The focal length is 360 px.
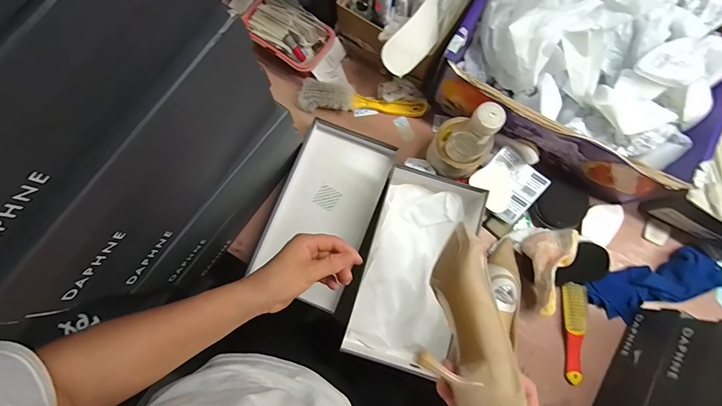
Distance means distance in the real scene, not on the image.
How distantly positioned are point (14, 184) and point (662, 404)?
72.7 cm

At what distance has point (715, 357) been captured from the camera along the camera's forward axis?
44.9 cm

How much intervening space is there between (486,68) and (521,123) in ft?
0.46

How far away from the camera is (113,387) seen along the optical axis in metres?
0.32

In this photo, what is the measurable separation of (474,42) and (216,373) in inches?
24.91

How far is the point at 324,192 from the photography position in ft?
2.13

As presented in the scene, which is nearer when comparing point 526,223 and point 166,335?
point 166,335

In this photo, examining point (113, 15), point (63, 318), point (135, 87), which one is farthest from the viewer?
point (63, 318)

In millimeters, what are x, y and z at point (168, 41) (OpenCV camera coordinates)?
(-146, -123, 274)

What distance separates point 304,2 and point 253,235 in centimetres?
39.8

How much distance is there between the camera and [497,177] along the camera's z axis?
2.028 ft

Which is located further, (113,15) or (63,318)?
(63,318)

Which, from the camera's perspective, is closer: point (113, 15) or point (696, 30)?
point (113, 15)

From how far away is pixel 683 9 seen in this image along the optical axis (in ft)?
1.83

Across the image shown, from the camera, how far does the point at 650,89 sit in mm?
561

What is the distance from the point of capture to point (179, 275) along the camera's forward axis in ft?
1.70

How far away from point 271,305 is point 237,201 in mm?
199

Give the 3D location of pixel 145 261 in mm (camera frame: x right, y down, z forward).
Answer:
(-248, 68, 416)

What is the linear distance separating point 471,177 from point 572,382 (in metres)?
0.37

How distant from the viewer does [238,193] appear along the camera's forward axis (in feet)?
1.71

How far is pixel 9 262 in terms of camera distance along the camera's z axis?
251mm

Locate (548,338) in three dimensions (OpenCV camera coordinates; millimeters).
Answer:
(312, 226, 601)

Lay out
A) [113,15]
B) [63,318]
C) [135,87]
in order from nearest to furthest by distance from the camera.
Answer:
1. [113,15]
2. [135,87]
3. [63,318]
